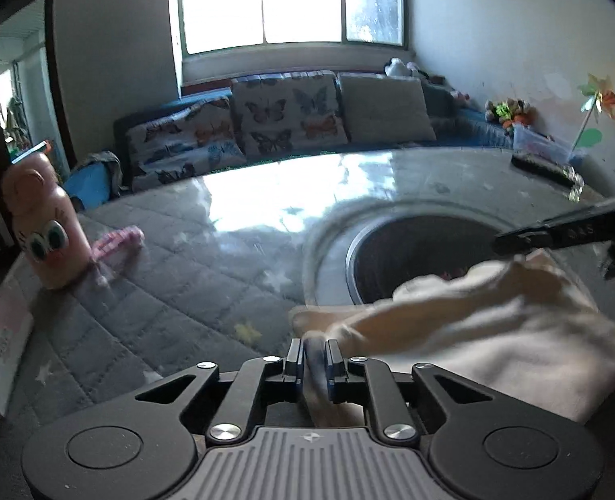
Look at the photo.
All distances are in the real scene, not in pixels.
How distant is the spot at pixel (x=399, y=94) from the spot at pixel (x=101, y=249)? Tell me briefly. Somewhere around 1.93 metres.
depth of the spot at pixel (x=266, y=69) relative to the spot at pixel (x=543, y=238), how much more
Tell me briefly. Around 1.89 metres deeper.
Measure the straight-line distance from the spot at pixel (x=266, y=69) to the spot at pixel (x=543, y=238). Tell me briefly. 2.46 metres or so.
